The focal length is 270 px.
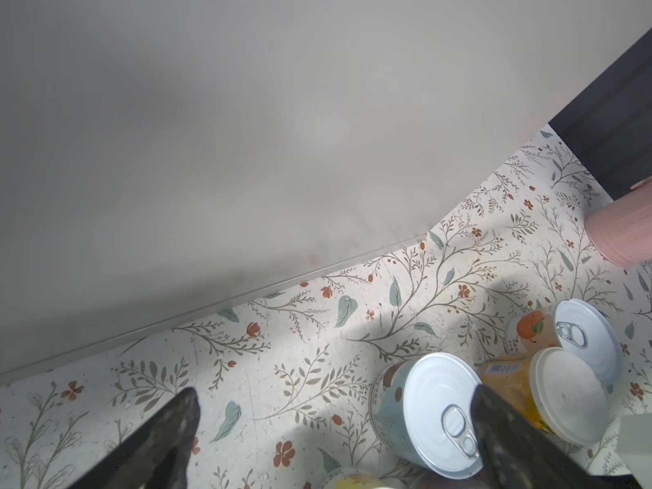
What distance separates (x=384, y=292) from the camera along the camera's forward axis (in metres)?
0.296

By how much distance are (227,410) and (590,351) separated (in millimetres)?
332

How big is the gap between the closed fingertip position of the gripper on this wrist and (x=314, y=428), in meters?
0.163

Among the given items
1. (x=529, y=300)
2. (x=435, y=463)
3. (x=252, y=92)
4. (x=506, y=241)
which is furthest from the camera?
(x=506, y=241)

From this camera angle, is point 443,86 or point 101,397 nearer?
point 443,86

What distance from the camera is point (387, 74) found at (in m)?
0.093

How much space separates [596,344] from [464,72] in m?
0.300

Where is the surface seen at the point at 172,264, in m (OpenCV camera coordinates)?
(-0.081, 0.010, 0.148)

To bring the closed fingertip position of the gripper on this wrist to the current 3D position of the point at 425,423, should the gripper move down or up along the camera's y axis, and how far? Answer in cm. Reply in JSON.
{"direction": "down", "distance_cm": 6.8}

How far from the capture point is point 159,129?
0.079m

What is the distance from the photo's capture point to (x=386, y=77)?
0.308 feet

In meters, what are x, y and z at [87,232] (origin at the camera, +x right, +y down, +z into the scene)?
(-0.087, -0.004, 0.103)

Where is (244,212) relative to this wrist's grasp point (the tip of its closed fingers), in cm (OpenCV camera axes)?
(-4.1, -6.5, 3.8)

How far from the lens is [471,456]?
0.191 meters

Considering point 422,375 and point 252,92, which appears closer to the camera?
point 252,92

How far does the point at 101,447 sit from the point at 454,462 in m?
0.244

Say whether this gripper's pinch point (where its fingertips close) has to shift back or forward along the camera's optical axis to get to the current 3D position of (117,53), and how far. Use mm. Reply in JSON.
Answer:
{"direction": "back", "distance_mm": 34}

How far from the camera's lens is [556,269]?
372mm

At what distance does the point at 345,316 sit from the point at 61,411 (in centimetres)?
22.3

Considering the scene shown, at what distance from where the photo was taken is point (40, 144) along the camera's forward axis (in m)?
0.070

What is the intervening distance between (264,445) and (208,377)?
0.066m

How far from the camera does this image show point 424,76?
0.329 ft

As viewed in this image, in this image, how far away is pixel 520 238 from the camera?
1.247ft

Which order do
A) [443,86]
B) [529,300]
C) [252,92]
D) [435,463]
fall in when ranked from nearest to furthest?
1. [252,92]
2. [443,86]
3. [435,463]
4. [529,300]

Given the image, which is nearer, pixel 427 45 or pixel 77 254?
pixel 427 45

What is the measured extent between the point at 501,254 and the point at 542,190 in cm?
17.4

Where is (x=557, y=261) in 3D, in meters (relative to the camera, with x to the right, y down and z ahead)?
(0.328, 0.022, 0.379)
